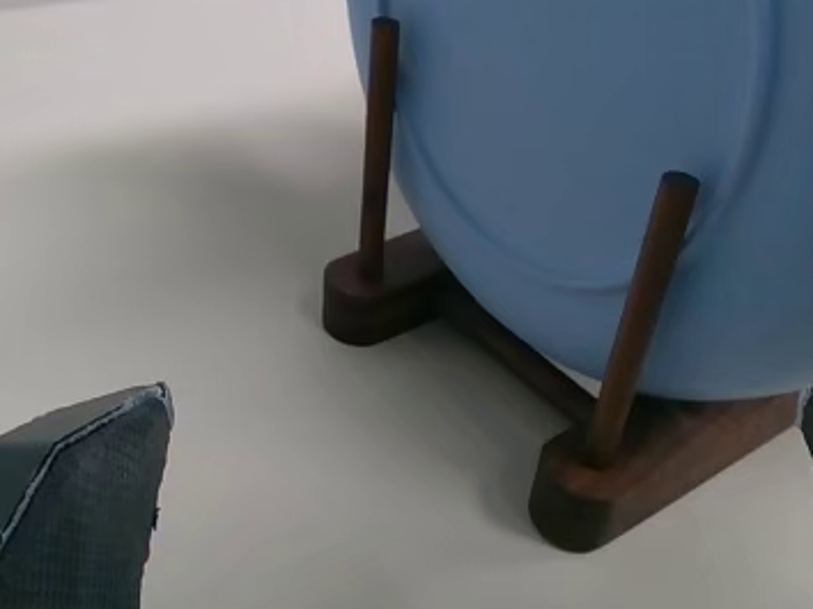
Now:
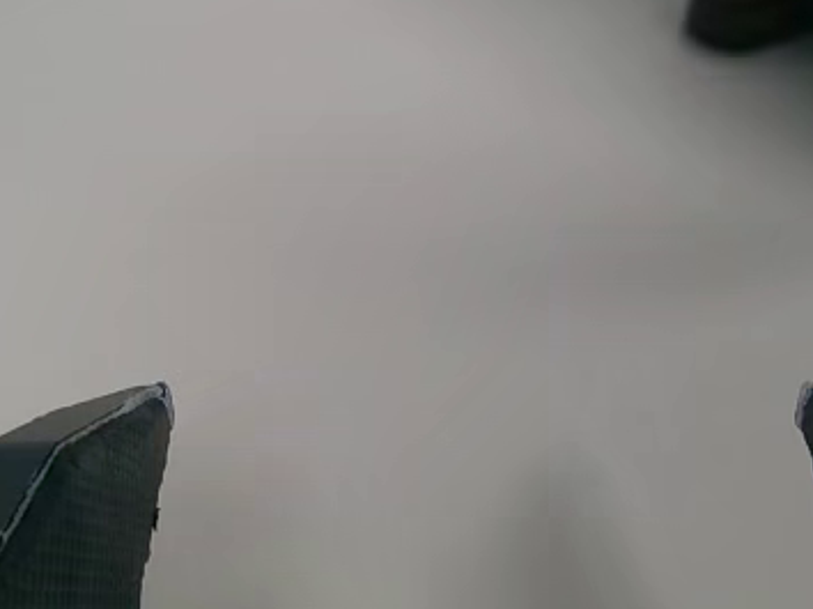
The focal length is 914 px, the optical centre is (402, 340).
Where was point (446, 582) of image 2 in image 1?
out of view
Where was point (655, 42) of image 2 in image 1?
[294, 331]
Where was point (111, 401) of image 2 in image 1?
on the gripper
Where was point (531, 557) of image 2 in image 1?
out of view
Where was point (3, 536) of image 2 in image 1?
on the gripper
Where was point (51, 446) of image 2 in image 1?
on the gripper
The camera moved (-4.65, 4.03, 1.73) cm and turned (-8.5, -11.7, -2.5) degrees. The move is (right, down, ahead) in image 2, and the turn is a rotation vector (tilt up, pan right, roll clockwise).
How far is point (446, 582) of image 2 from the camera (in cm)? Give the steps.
Match in image 1: out of view, so can't triangulate
Estimated depth: about 13.4 cm
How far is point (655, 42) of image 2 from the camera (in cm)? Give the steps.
Match in image 1: (294, 331)
Lens distortion: small
Without the rotation = (294, 331) rotated by (8.5, 11.7, 2.5) degrees = (485, 193)
Shift in x = 485 - 655 = -170 px
Pixels from centre = 485 - 402 = 83 px
Depth = (focal length * move right - pixels from centre * move ahead) / shift = (914 * (-4.65) - 83 * 1.73) / (-170) = (-4250.1 - 143.59) / (-170) = -4393.69 / (-170) = 25.8 cm
